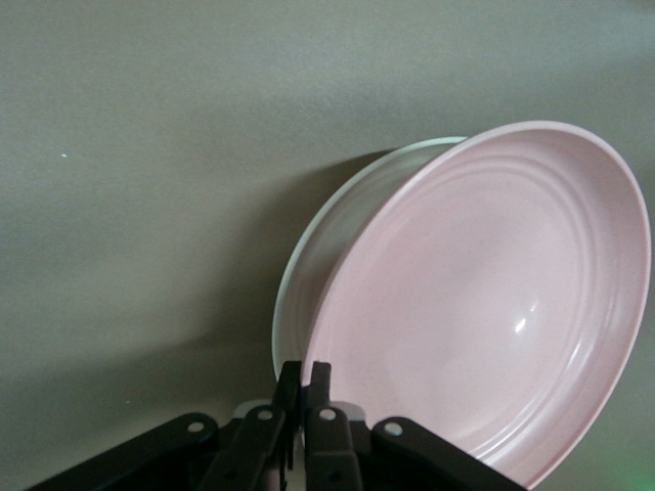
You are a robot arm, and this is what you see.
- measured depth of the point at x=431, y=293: 0.186 metres
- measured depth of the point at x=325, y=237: 0.193 metres
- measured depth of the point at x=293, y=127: 0.193 metres
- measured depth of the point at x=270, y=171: 0.193 metres
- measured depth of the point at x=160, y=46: 0.166 metres
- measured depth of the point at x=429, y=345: 0.194 metres
